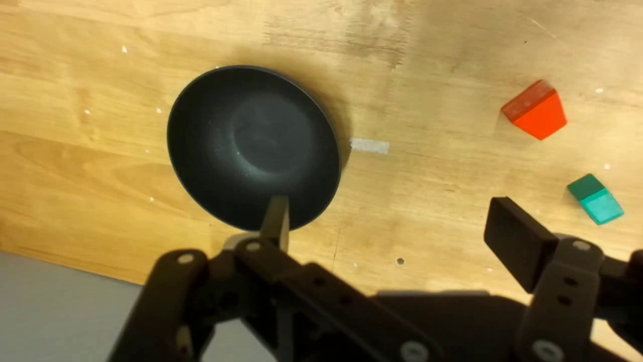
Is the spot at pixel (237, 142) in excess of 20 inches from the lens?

No.

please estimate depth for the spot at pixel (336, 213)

17.5 inches.

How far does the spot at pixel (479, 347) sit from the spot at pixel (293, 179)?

14.0 inches.

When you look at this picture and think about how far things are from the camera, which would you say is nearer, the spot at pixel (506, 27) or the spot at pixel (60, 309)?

The spot at pixel (506, 27).

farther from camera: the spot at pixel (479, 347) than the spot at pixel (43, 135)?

No.

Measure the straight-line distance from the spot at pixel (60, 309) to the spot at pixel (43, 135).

9.9 inches.

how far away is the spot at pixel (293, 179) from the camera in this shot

16.8 inches.

